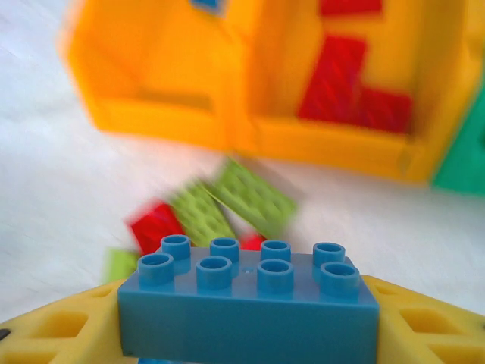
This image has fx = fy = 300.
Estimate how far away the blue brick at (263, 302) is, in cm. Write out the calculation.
Physical size: about 5.9 cm
Edge pixels: (118, 302), (376, 302)
Apparent size = 376 - 118 = 258 px
Distance from the camera = focal length * physical size / apparent size = 300 * 5.9 / 258 = 6.9 cm
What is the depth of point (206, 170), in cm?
24.2
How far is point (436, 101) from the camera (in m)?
0.153
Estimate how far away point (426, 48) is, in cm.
19.3
